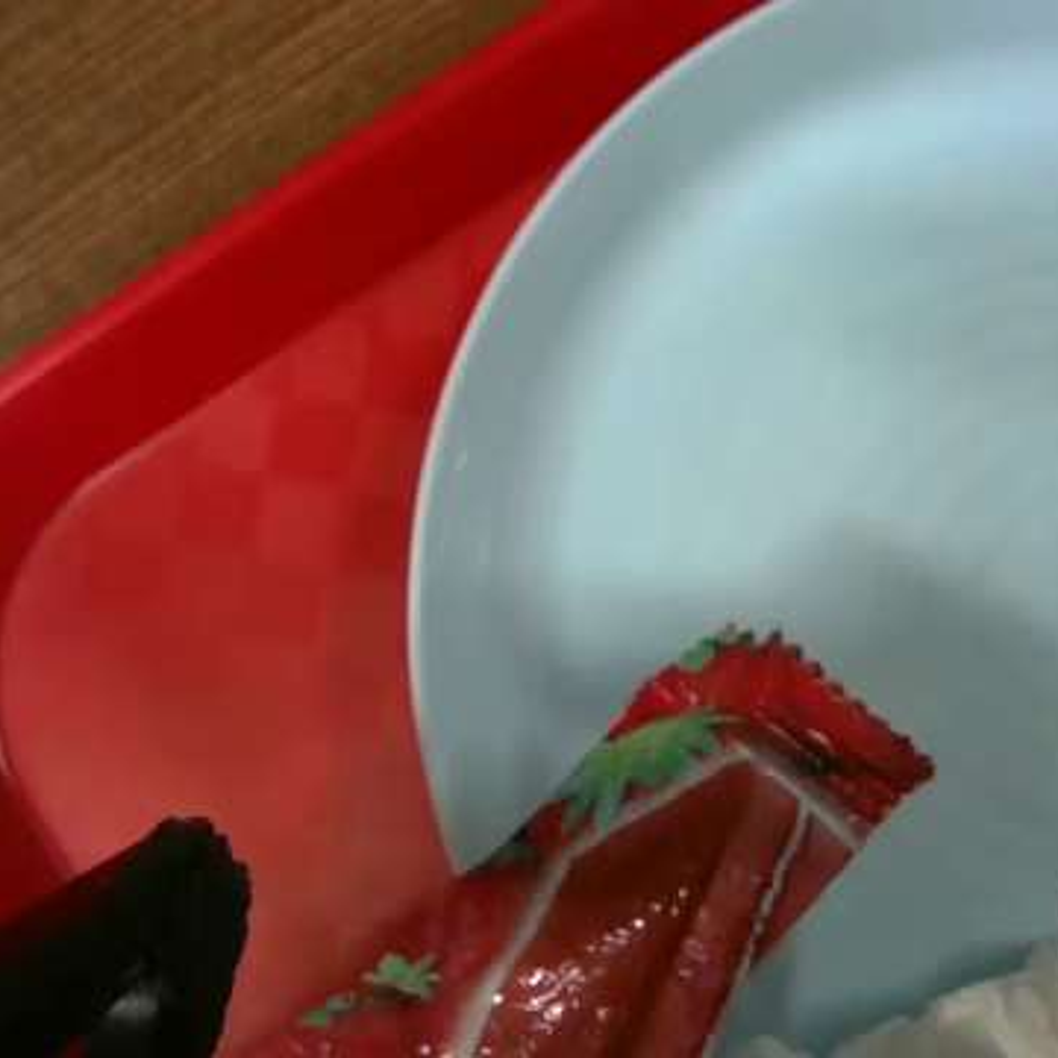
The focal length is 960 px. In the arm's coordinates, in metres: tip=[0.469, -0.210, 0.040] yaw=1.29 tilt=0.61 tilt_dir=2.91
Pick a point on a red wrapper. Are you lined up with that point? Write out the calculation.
Red wrapper: pixel (574, 956)
Where the gripper would land if lowered vertically: (647, 869)
Gap right in the picture ~ -0.007 m
Gap up in the picture ~ -0.008 m
Picture right, in the arm's axes = (cos(yaw), sin(yaw)) = (cos(1.29), sin(1.29)) = (0.277, 0.961)
Picture up, in the arm's axes = (-sin(yaw), cos(yaw)) = (-0.961, 0.277)
Move = gap right * picture right + gap up * picture up = -0.007 * (0.277, 0.961) + (-0.008) * (-0.961, 0.277) = (0.006, -0.009) m
Goal = tip + move = (0.469, -0.210) + (0.006, -0.009) = (0.475, -0.219) m
Distance to move = sqrt(0.006**2 + (-0.009)**2) = 0.011 m
Lined up (within 0.02 m)? 0.011 < 0.02, so yes
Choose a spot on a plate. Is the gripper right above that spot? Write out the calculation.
Plate: pixel (1024, 365)
Where the gripper would land if lowered vertically: (647, 869)
Gap right in the picture ~ 0.055 m
Gap up in the picture ~ 0.067 m
Picture right, in the arm's axes = (cos(yaw), sin(yaw)) = (cos(1.29), sin(1.29)) = (0.277, 0.961)
Picture up, in the arm's axes = (-sin(yaw), cos(yaw)) = (-0.961, 0.277)
Move = gap right * picture right + gap up * picture up = 0.055 * (0.277, 0.961) + 0.067 * (-0.961, 0.277) = (-0.049, 0.071) m
Goal = tip + move = (0.469, -0.210) + (-0.049, 0.071) = (0.420, -0.139) m
Distance to move = sqrt((-0.049)**2 + 0.071**2) = 0.086 m
Lined up (within 0.02 m)? 0.086 >= 0.02, so no
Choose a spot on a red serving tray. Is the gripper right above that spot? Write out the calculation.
Red serving tray: pixel (110, 656)
Where the gripper would land if lowered vertically: (647, 869)
Gap right in the picture ~ -0.081 m
Gap up in the picture ~ 0.021 m
Picture right, in the arm's axes = (cos(yaw), sin(yaw)) = (cos(1.29), sin(1.29)) = (0.277, 0.961)
Picture up, in the arm's axes = (-sin(yaw), cos(yaw)) = (-0.961, 0.277)
Move = gap right * picture right + gap up * picture up = -0.081 * (0.277, 0.961) + 0.021 * (-0.961, 0.277) = (-0.043, -0.072) m
Goal = tip + move = (0.469, -0.210) + (-0.043, -0.072) = (0.426, -0.282) m
Distance to move = sqrt((-0.043)**2 + (-0.072)**2) = 0.084 m
Lined up (within 0.02 m)? 0.084 >= 0.02, so no
